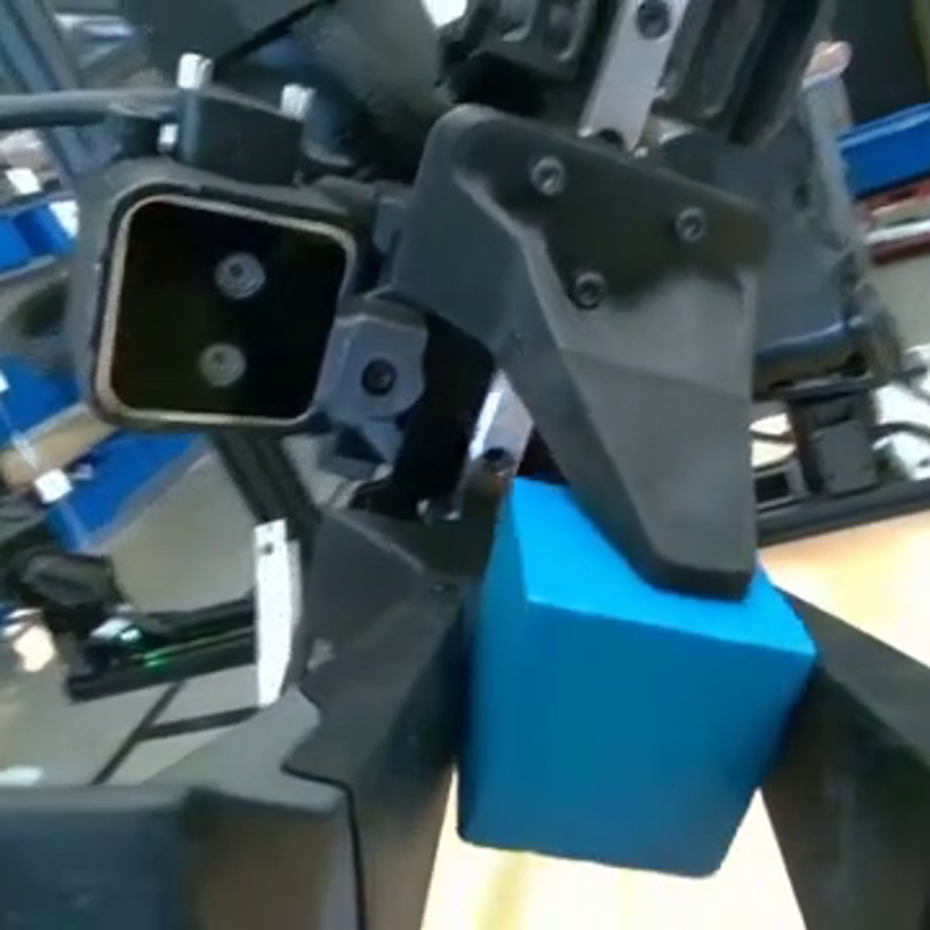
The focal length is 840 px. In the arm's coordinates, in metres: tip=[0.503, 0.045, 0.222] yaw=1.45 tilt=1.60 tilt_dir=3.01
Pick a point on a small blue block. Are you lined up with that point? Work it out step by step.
Small blue block: at (636, 685)
Where the gripper would land, going straight down: (597, 613)
Gap right in the image ~ 0.004 m
Gap up in the image ~ -0.025 m
Image right, in the arm's axes = (cos(yaw), sin(yaw)) = (cos(1.45), sin(1.45)) = (0.121, 0.993)
Image up, in the arm's axes = (-sin(yaw), cos(yaw)) = (-0.993, 0.121)
Move = gap right * image right + gap up * image up = 0.004 * (0.121, 0.993) + (-0.025) * (-0.993, 0.121) = (0.025, 0.001) m
Target = tip + move = (0.503, 0.045) + (0.025, 0.001) = (0.528, 0.046) m
Distance to move = sqrt(0.025**2 + 0.001**2) = 0.025 m
Lined up (within 0.02 m)? 0.025 >= 0.02, so no
